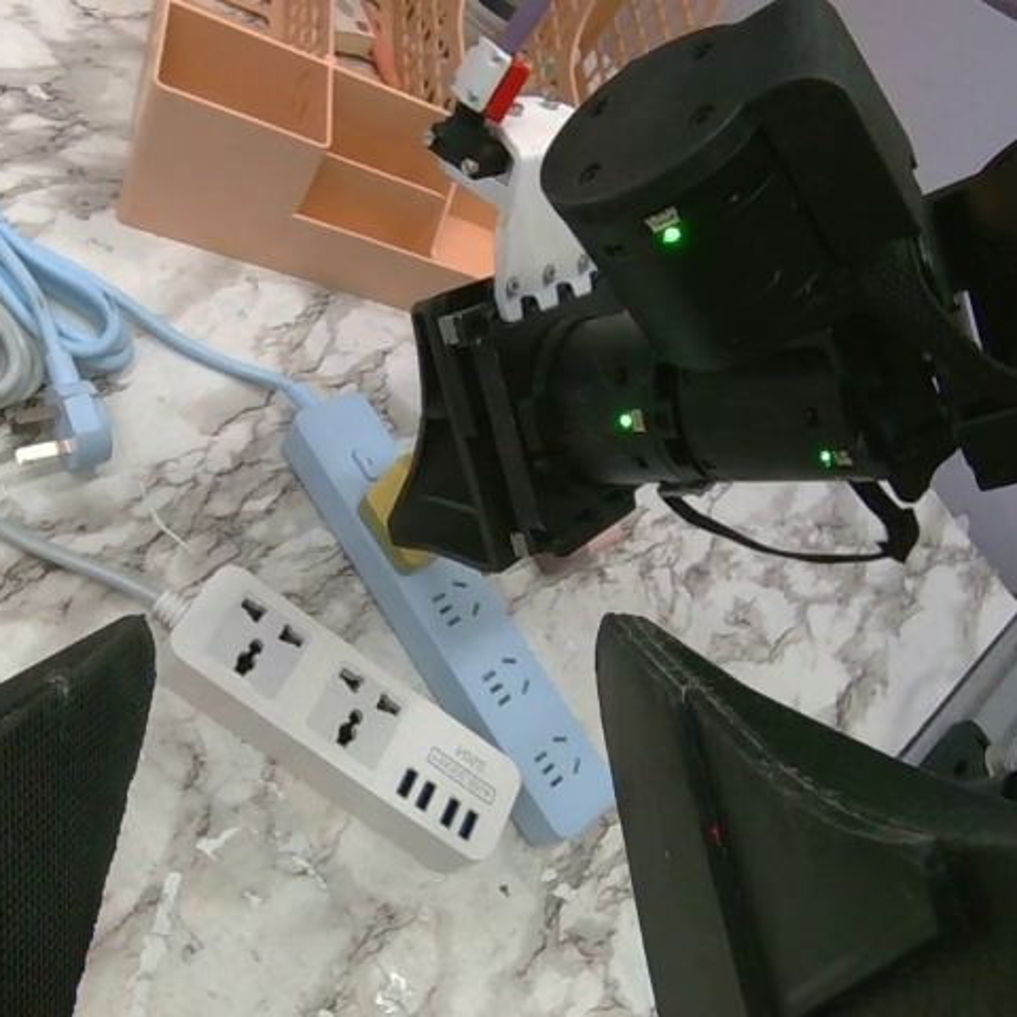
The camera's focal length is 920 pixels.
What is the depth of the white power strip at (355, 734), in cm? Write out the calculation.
Physical size ~ 15.7 cm
Edge pixels: (185, 613), (498, 836)
Size in the image = sqrt((498 - 185)**2 + (836 - 613)**2) = 384 px
Depth = focal length * physical size / size in the image = 920 * 15.7 / 384 = 37.6 cm
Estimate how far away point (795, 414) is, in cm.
24.1
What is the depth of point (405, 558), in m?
0.410
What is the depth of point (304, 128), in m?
0.465
